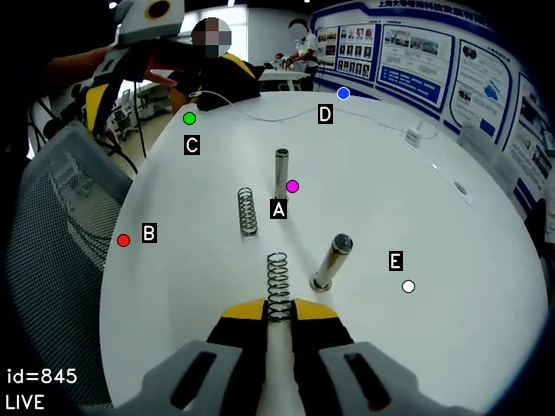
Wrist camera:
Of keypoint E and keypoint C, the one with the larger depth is keypoint C.
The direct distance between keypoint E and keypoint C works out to 57.7 centimetres.
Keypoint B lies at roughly 14.8 centimetres from the camera.
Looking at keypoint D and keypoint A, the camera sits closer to keypoint A.
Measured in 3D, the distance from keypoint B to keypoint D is 373.8 centimetres.
